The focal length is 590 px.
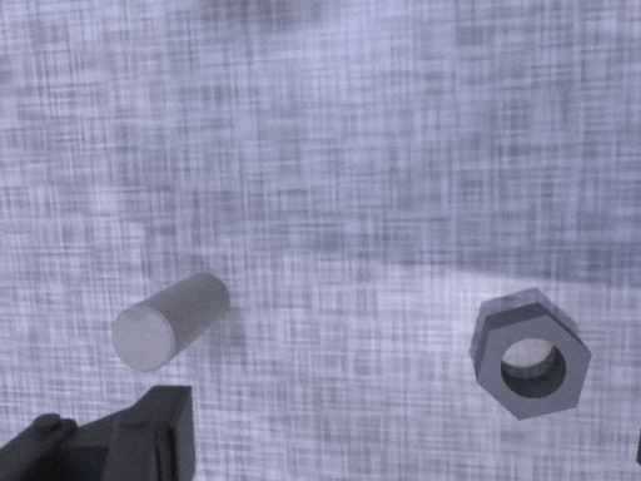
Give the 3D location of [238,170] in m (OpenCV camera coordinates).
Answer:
(-0.030, -0.026, 0.216)

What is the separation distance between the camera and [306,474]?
229 millimetres

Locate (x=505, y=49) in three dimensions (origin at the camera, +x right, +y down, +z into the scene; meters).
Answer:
(0.061, -0.063, 0.193)

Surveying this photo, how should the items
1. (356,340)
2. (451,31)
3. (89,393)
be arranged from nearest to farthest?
(451,31)
(356,340)
(89,393)

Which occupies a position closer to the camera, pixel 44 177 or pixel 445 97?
pixel 445 97

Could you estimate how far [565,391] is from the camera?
189 millimetres

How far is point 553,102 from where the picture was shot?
192 millimetres

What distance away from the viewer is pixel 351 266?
21.3 centimetres

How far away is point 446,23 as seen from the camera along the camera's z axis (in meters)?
0.195

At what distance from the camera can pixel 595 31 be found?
18.7cm

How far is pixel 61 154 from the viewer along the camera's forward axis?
22.8cm

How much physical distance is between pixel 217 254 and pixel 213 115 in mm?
52

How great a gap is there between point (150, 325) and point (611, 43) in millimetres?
169

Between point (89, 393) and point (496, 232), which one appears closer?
point (496, 232)

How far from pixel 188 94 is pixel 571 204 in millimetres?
140

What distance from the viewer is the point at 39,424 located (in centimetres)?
10.1

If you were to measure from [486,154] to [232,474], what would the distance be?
158 millimetres
